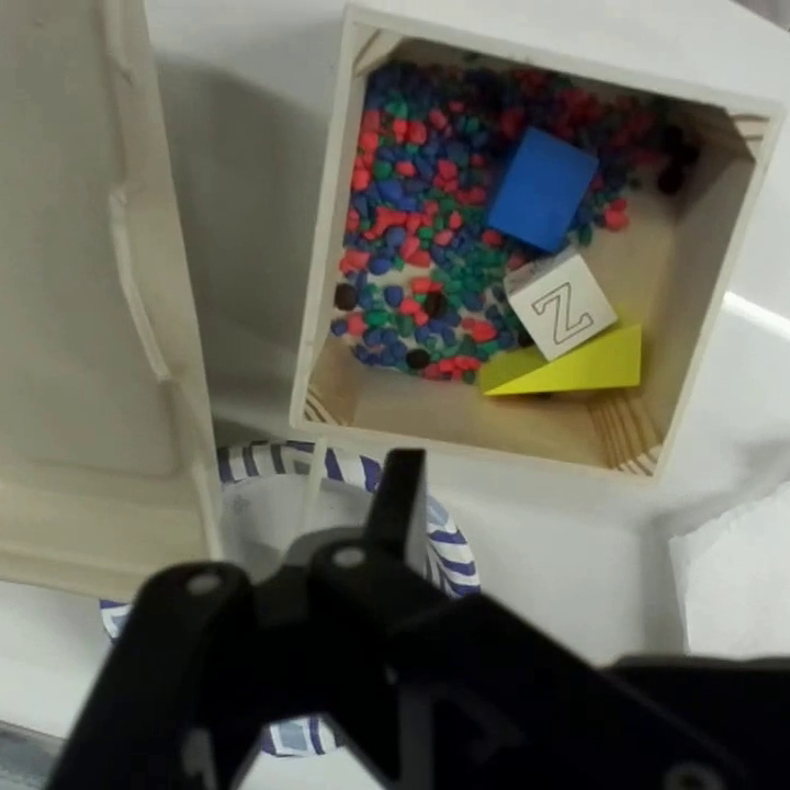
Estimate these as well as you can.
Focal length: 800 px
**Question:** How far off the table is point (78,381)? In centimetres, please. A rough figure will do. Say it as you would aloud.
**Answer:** Three centimetres

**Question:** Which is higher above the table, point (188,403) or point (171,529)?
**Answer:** Point (188,403)

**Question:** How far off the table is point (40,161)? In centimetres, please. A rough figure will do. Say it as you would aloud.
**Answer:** Four centimetres

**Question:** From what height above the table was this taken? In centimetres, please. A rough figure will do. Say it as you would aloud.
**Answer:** Thirty-one centimetres

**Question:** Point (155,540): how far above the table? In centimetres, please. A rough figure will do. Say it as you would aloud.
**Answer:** Four centimetres

